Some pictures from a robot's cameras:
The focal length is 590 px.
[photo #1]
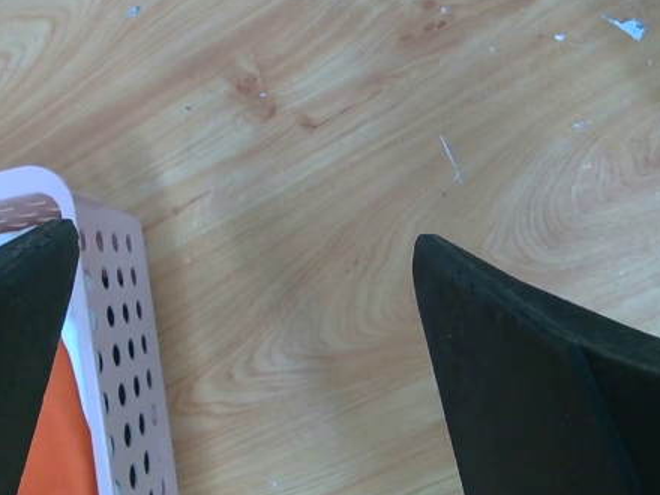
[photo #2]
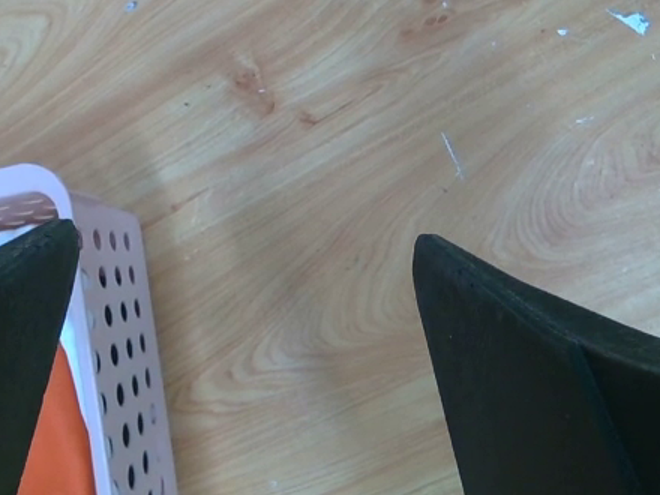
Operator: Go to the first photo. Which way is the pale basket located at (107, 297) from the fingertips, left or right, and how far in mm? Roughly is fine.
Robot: Probably 53 mm left.
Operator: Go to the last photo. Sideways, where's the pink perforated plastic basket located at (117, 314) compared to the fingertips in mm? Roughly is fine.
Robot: About 51 mm left.
